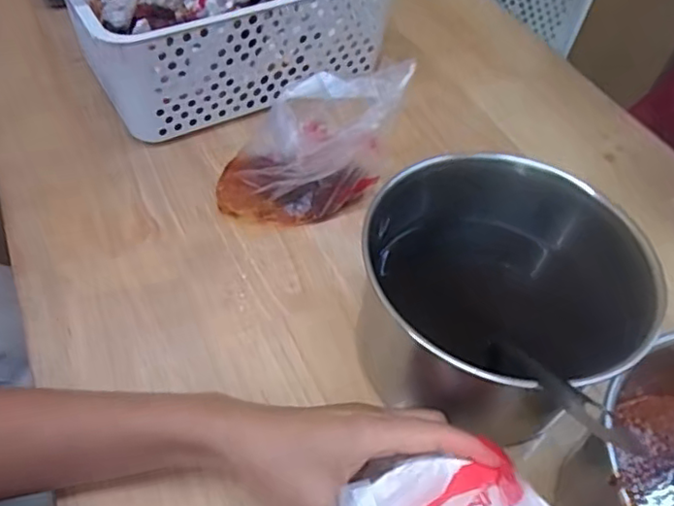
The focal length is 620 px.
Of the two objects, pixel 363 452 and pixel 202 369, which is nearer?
pixel 363 452

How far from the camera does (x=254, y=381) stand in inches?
16.95

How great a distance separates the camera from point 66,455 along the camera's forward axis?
33.1 cm

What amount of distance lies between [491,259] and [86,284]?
0.299 metres

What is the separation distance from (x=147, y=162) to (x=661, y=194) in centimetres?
45.8

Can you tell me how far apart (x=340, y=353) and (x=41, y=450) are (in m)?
0.207

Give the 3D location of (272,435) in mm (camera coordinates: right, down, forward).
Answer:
(-35, 99, 332)

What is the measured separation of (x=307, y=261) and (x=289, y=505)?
211 mm

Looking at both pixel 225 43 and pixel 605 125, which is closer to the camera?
pixel 225 43

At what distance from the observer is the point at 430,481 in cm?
32.7

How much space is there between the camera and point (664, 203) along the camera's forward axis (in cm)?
57.0

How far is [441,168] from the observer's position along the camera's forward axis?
424 millimetres

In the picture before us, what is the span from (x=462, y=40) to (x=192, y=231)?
43.1 centimetres

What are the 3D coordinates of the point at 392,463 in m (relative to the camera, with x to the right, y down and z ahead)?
(0.029, 0.114, 0.338)

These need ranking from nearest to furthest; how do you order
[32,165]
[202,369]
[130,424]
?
[130,424]
[202,369]
[32,165]

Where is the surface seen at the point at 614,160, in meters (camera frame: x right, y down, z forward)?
(0.260, -0.087, 0.609)

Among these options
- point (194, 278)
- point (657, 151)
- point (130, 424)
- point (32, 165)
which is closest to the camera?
point (130, 424)

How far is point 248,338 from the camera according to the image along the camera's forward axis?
17.57 inches

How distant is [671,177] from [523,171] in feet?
0.787

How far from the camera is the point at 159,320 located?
444 mm

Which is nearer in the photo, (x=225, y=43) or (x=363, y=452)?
(x=363, y=452)

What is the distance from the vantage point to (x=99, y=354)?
1.410 feet

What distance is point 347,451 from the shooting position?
331 mm
